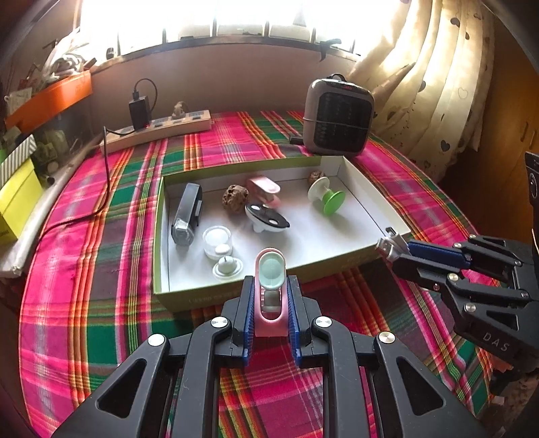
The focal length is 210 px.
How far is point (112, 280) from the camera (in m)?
0.16
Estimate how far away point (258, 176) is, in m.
0.24
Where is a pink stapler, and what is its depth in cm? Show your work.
Position in the image: (270, 271)
Endpoints: (254, 292), (287, 292)
Size in pixels = 287 - 254 = 33 px
Real size ≈ 1.7 cm
Distance from the camera = focal length × real size / size in pixels = 210 × 1.7 / 33 = 10.8 cm
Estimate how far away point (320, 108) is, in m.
0.27
